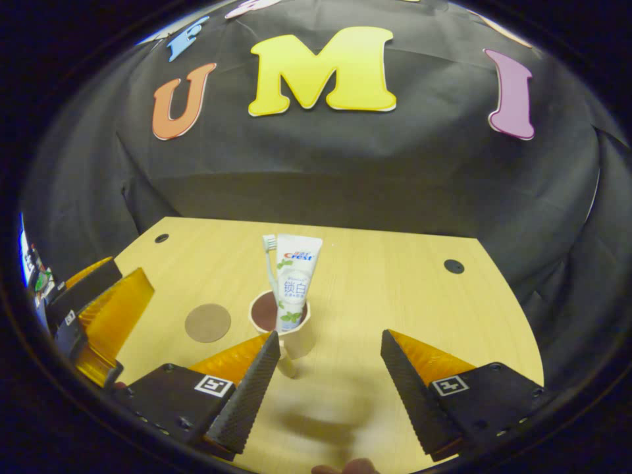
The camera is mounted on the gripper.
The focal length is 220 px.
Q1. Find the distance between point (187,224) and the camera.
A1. Depth: 0.631 m.

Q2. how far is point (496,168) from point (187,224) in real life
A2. approx 0.886 m

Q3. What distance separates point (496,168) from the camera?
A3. Approximately 0.343 m.

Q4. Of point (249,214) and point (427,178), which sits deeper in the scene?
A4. That would be point (249,214).

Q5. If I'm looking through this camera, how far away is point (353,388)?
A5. Looks like 0.197 m.

